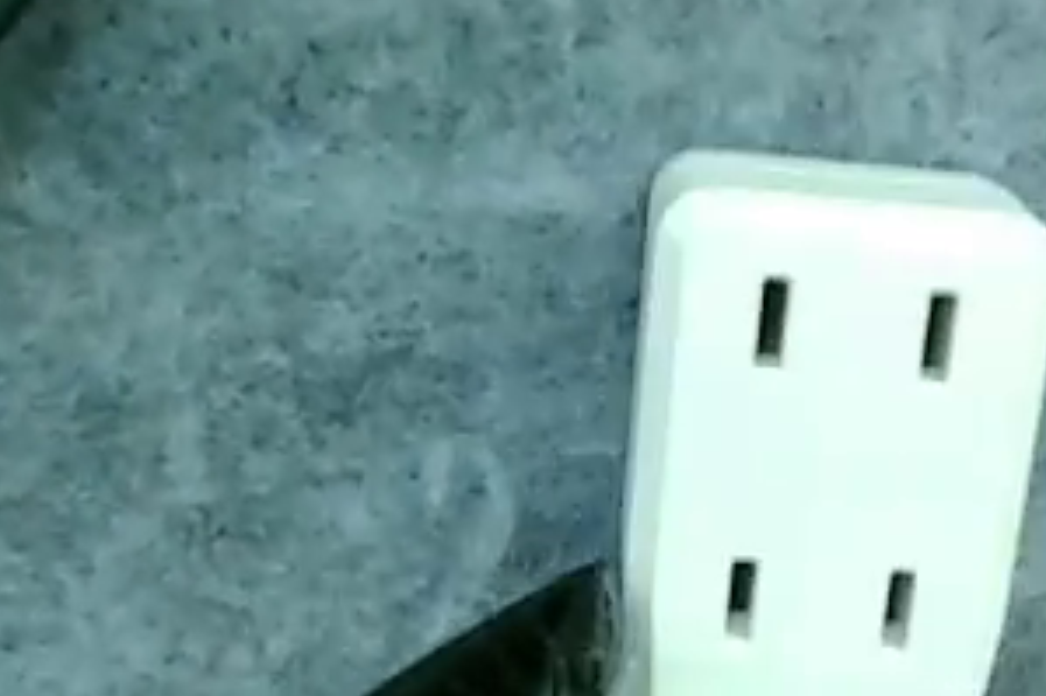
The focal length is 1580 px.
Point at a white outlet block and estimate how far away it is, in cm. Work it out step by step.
Position in the image: (841, 519)
Edges: (623, 482), (1024, 522)
Apparent span = sqrt((1024 - 623)^2 + (522 - 482)^2) = 403 px
True span ≈ 2.9 cm
Distance = focal length * true span / apparent span = 1580 * 2.9 / 403 = 11.4 cm
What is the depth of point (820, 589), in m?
0.115
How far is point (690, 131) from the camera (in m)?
0.126
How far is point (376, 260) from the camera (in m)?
0.129
